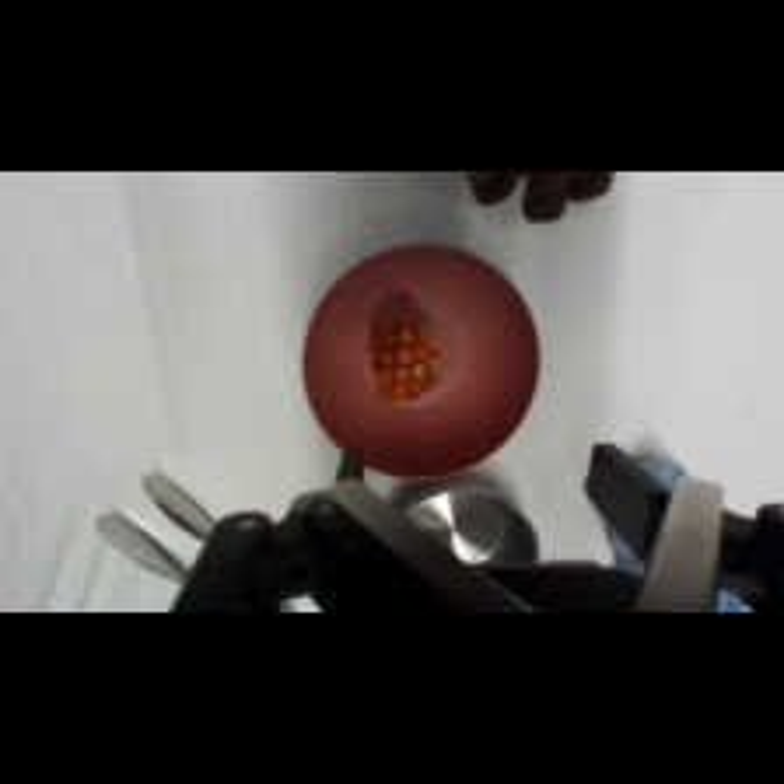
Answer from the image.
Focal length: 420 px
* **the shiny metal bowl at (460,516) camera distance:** 39.7cm
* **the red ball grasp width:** 5.9cm
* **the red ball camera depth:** 35.2cm
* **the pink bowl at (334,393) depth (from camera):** 33.7cm
